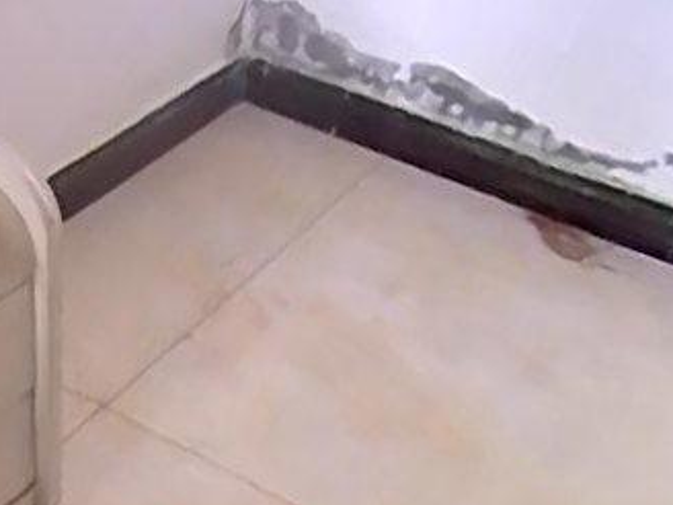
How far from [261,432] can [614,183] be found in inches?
32.66

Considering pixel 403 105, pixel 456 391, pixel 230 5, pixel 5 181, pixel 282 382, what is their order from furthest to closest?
pixel 403 105 → pixel 230 5 → pixel 456 391 → pixel 282 382 → pixel 5 181

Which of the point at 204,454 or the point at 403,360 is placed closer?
the point at 204,454

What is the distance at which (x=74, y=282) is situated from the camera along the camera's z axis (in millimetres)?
1594

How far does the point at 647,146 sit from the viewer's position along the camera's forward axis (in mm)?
1816

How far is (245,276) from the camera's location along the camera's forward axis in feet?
5.388

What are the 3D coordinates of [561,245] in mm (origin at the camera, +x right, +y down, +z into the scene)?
(365, -11, 1925)

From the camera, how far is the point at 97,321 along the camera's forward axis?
5.184 feet

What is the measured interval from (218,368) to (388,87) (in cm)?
77.4

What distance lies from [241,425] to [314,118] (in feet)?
2.887

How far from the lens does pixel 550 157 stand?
1.951m

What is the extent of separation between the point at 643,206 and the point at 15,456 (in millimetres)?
1214

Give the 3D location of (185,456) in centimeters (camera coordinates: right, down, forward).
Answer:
(-19.6, 26.6, 149.4)

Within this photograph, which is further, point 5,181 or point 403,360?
point 403,360

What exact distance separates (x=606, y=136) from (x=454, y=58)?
263mm

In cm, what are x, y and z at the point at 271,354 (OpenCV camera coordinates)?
(-8.4, 13.2, 149.6)

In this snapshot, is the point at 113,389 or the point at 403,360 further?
the point at 403,360

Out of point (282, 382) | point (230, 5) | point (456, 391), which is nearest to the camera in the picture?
point (282, 382)

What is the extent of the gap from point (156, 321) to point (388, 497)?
41.0 cm

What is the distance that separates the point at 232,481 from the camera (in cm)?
147.1

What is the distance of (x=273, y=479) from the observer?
145.2 cm

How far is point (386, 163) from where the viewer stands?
1.955 m

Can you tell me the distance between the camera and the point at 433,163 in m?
2.130
